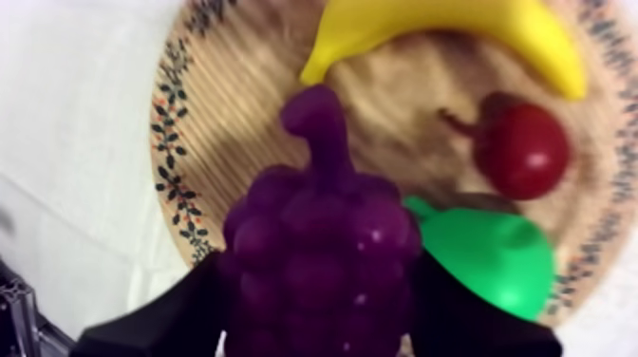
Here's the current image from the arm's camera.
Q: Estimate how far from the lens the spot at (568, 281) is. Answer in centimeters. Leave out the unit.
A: 19.1
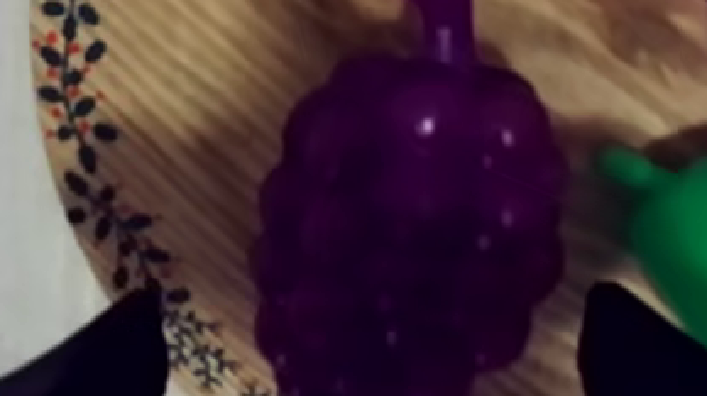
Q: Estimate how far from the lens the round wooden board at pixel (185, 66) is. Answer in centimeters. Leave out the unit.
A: 16.6
